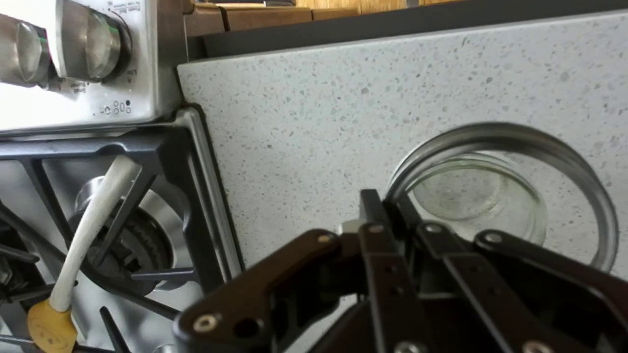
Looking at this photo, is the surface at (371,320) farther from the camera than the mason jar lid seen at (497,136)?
No.
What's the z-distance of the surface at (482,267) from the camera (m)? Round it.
Approximately 0.10 meters.
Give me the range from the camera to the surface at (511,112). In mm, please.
Approximately 232 millimeters.
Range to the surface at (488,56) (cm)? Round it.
Approximately 22 centimeters.
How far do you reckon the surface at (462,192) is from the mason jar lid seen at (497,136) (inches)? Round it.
Approximately 4 inches.
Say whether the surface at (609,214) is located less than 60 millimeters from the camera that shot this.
No.
